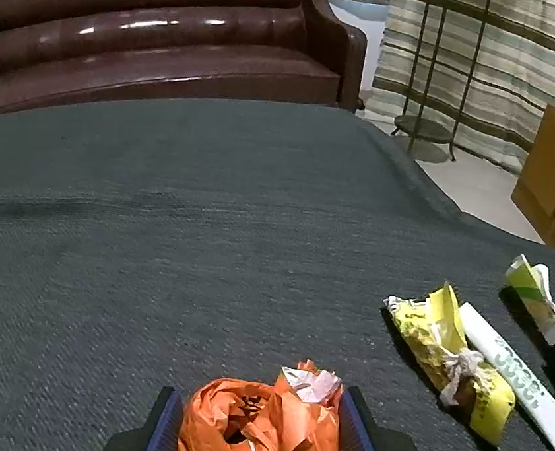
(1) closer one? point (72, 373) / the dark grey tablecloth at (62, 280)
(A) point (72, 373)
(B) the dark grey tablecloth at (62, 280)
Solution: (A) point (72, 373)
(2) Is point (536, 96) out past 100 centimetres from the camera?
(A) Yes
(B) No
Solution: (A) Yes
